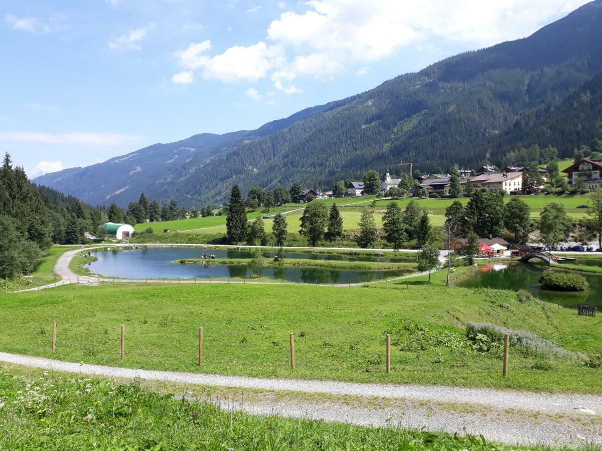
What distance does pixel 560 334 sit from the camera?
26500mm

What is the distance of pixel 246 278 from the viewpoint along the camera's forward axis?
53.7 m

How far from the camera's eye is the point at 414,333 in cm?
2181

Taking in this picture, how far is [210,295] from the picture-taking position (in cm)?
3209

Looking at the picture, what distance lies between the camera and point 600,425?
966 cm

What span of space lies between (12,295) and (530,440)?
122ft

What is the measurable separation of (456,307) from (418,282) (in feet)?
63.8

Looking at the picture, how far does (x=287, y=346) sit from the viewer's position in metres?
19.6

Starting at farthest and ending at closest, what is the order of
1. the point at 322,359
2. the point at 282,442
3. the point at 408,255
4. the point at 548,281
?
1. the point at 408,255
2. the point at 548,281
3. the point at 322,359
4. the point at 282,442

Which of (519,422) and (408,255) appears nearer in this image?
(519,422)

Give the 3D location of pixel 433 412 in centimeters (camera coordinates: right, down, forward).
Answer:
(373, 528, 1052)

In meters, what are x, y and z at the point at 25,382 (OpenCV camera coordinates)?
(-8.25, 4.70, 11.14)

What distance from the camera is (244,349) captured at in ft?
61.4

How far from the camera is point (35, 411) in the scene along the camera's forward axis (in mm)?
8695

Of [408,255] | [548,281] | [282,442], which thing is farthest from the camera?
[408,255]

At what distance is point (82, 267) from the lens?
2692 inches

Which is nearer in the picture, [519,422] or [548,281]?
[519,422]

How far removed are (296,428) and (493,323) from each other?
2353cm

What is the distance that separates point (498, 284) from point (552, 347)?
31800 millimetres

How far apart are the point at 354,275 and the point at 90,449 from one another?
55.6 metres

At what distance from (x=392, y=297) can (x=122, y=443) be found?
2900cm

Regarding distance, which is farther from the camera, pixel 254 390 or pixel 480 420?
pixel 254 390

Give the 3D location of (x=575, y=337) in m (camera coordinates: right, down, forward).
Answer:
(18.84, 7.71, 25.59)
